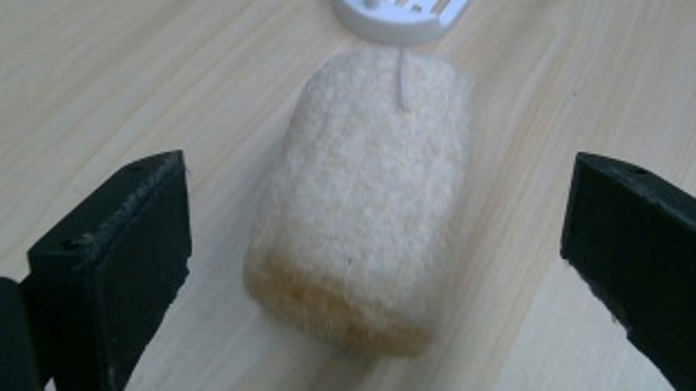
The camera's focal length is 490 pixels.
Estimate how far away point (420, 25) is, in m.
0.229
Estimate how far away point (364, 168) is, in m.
0.135
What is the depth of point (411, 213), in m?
0.131
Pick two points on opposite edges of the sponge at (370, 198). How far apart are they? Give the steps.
Physical size ≈ 5.5 cm
Endpoints: (268, 180), (455, 213)
Size in the image = sqrt((455 - 268)^2 + (213 - 180)^2) = 190 px
